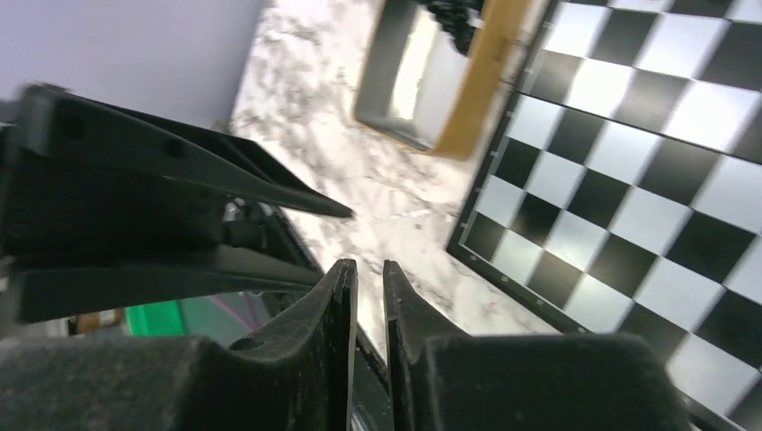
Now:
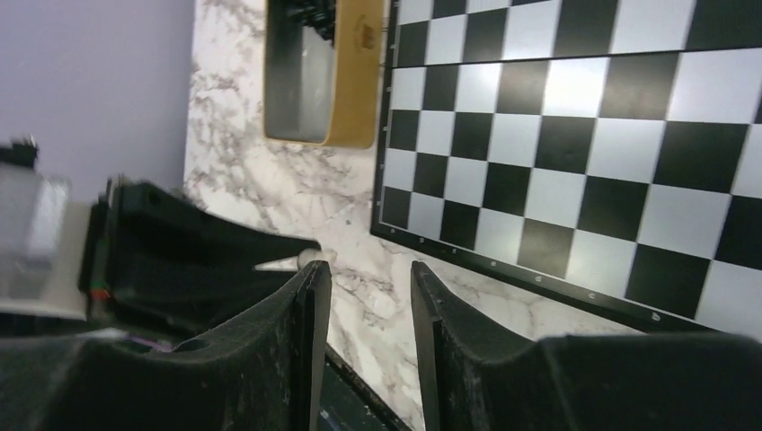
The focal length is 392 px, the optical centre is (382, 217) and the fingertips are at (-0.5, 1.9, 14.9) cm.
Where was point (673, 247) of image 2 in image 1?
out of view
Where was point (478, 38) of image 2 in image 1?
[641, 99]
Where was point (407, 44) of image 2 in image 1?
[549, 75]
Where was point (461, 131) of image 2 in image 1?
[587, 190]
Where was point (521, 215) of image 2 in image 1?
[631, 297]
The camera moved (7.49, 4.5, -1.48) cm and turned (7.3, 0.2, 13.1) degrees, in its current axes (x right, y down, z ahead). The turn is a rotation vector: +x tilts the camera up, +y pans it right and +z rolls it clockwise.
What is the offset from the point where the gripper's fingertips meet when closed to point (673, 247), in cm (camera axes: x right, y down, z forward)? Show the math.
Same point in image 1: out of view, so can't triangulate
Depth ≈ 19.4 cm
Right of the camera ≈ 14.6 cm
Down from the camera ≈ 1.5 cm
Offset = (right, down, depth) - fingertips = (14.6, 1.5, 19.4) - (-0.5, 1.9, 14.9) = (15.1, -0.4, 4.5) cm
If I closed now, would that point be between the fingertips? no
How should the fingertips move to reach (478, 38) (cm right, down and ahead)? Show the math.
Same point in image 1: (641, 99)
Lens distortion: small
Corrected for the turn = (641, 99) rotated by (-7.3, -0.2, -13.1) degrees = (603, 99)
Shift in x = 603 - 478 = 125 px
Pixels from centre = 603 - 382 = 221 px
Depth = (focal length * move right - pixels from centre * move ahead) / shift = (392 * 7.49 - 221 * (-1.48)) / 125 = (2936.08 - (-327.08)) / 125 = 3263.16 / 125 = 26.1 cm
Right of the camera ≈ 6.5 cm
Down from the camera ≈ -12.1 cm
Offset = (right, down, depth) - fingertips = (6.5, -12.1, 26.1) - (-0.5, 1.9, 14.9) = (7.0, -14.0, 11.2) cm
If I closed now, would that point be between the fingertips? no
